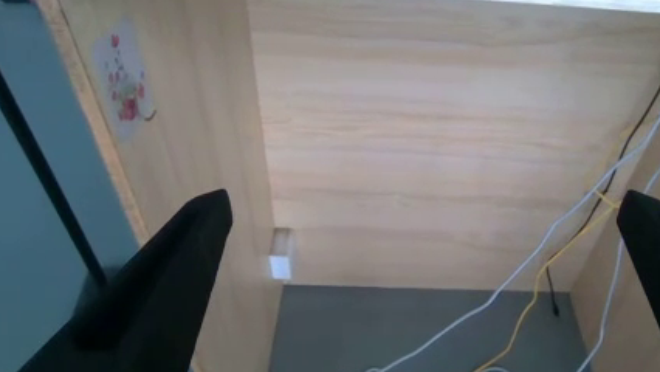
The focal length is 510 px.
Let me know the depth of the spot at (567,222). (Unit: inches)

Estimated at 42.3 inches.

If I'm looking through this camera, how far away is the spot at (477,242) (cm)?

Approximately 115.1 centimeters.

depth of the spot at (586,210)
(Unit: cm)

The depth is 104.4 centimeters.

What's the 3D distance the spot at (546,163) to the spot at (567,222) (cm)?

Somewhere around 17.3 centimeters.

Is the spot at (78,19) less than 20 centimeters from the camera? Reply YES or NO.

NO

